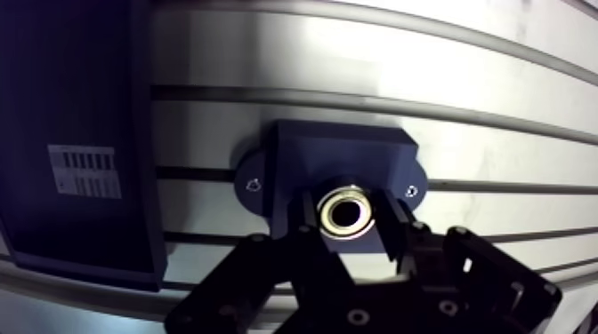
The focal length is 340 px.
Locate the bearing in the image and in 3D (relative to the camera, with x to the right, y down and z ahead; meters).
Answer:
[347, 213], at (0.033, 0.023, 0.181)

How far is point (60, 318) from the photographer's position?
0.809ft

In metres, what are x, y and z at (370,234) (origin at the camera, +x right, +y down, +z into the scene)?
(0.051, 0.039, 0.198)

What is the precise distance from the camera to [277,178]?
0.175 metres

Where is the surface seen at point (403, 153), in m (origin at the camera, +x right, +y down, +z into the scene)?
(0.062, -0.009, 0.173)

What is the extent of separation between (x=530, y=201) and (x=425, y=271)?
20.2 cm

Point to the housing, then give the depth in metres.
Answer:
(338,155), 0.171 metres

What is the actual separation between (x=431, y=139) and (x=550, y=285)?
0.124 m

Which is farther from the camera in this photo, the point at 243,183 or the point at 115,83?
the point at 243,183

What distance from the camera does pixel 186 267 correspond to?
0.236 metres

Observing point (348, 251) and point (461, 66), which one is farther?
point (348, 251)

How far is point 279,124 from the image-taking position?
0.583 feet

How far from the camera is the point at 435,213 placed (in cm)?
22.4

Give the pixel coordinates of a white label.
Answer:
(84, 170)

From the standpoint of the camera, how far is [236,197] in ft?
0.689

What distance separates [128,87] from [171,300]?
0.575 feet

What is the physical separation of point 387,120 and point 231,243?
0.428 ft

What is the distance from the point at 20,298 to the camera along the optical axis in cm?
23.6

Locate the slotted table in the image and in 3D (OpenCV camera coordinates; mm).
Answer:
(444, 79), at (92, -53, 179)

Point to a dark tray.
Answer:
(70, 107)

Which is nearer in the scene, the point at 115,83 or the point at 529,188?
the point at 115,83

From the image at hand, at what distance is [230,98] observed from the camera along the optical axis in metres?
0.184
